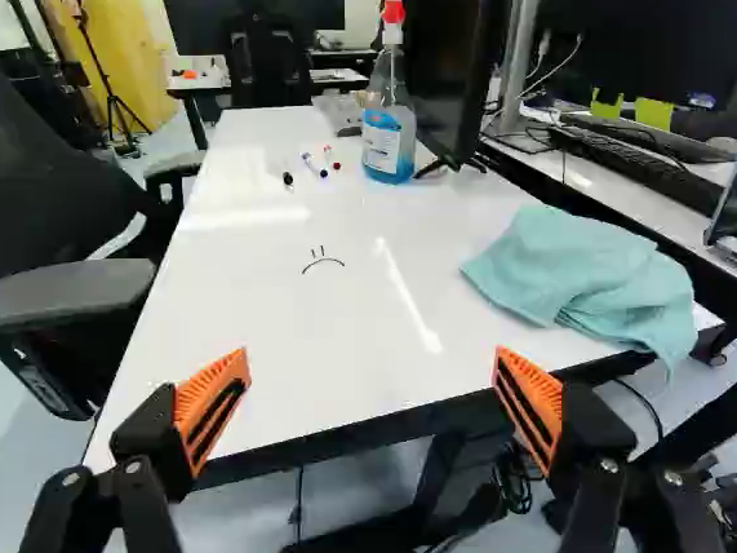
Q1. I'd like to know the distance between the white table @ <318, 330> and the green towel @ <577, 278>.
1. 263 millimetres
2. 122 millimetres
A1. 1

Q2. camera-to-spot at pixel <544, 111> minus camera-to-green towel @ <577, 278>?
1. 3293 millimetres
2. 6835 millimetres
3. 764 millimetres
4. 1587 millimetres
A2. 3

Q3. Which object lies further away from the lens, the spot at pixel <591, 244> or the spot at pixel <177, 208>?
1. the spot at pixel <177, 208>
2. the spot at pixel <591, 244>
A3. 1

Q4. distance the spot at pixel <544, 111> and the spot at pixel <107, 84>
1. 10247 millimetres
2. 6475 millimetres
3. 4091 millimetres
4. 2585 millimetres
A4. 3

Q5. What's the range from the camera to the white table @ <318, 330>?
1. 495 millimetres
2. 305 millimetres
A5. 2

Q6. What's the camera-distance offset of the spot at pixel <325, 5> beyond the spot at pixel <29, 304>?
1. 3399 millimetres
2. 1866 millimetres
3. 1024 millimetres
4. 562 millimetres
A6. 1

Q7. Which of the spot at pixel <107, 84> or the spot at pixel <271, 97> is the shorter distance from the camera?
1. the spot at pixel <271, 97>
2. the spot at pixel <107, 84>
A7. 1

